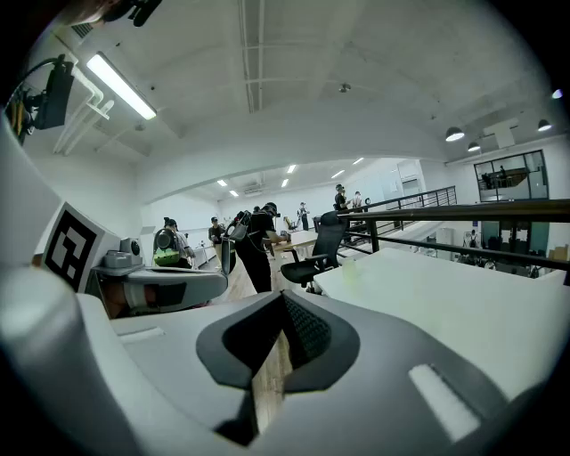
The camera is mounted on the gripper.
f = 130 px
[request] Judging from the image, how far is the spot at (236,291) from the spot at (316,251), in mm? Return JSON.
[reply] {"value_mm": 1747}
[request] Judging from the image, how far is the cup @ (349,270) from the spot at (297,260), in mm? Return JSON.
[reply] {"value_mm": 1127}
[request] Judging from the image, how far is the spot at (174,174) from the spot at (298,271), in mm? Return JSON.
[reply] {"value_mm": 2919}
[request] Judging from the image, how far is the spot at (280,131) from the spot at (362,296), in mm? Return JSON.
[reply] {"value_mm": 2895}
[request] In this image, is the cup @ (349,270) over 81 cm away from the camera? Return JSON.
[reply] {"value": false}
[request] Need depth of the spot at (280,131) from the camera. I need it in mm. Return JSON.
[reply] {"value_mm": 2341}
